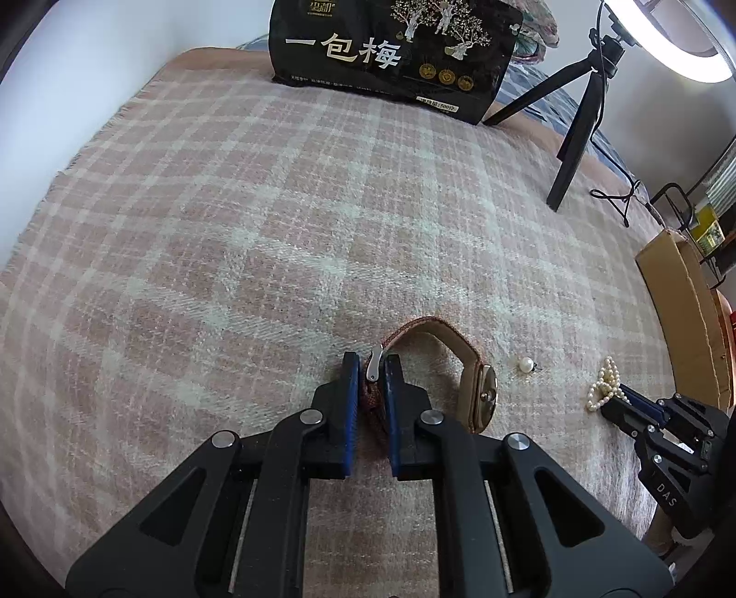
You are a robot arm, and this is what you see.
(1) which one closer to camera, point (268, 399) or point (514, 250)?
Solution: point (268, 399)
(2) In three-dimensional space, how far apart are point (434, 97) and point (408, 365)? Answer in millimeters. Number only.
Solution: 253
(3) depth from camera for point (176, 163)
Answer in millimeters. Number only.
Solution: 150
(4) Does point (434, 97) appear deeper in the image than point (243, 218)? Write 1 for yes and 0 for no.
Solution: 1
(5) distance camera point (156, 146)
Answer in millimeters. Number only.
Solution: 155
(6) Say the depth of point (408, 365). Answer in millimeters. Number only.
Solution: 126
